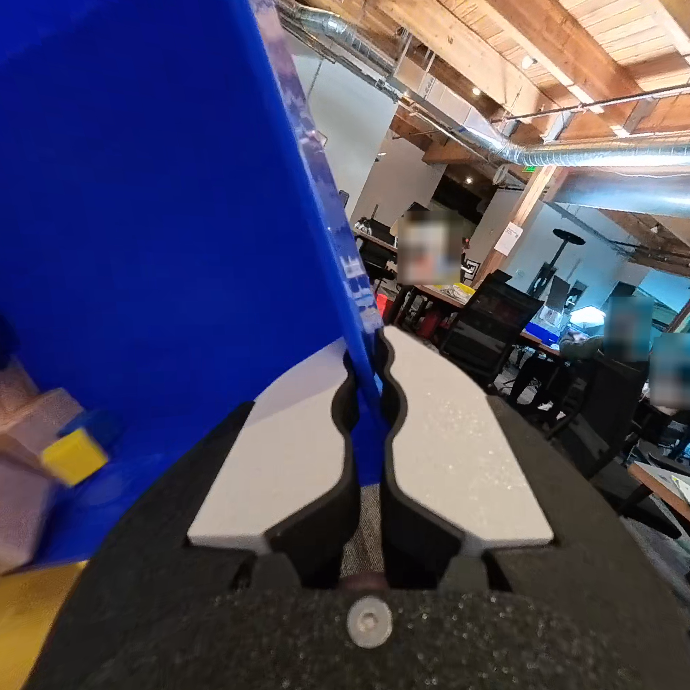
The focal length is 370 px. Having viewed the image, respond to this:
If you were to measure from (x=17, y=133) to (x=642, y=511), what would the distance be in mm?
1925

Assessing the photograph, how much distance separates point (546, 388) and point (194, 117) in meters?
3.452

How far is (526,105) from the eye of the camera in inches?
194.54

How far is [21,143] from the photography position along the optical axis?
183 millimetres

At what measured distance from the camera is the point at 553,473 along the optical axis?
0.070 meters

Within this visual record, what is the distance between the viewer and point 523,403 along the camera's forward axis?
370.0 cm

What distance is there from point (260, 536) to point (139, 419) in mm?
207

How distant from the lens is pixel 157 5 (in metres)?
0.154

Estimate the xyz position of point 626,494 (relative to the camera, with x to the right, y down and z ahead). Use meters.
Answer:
(1.185, 0.635, 1.418)

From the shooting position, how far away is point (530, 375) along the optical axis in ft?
11.069

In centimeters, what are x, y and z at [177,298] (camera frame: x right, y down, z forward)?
(-8.6, -2.2, 20.5)

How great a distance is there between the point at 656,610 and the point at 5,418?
10.97 inches

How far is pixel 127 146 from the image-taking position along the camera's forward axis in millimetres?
178

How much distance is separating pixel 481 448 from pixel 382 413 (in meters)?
0.037

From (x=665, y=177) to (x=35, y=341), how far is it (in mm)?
5397

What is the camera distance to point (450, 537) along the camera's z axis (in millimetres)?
61

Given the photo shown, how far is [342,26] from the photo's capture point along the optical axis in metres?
4.515

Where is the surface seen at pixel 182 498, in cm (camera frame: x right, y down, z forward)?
(-3.0, 2.9, 7.0)
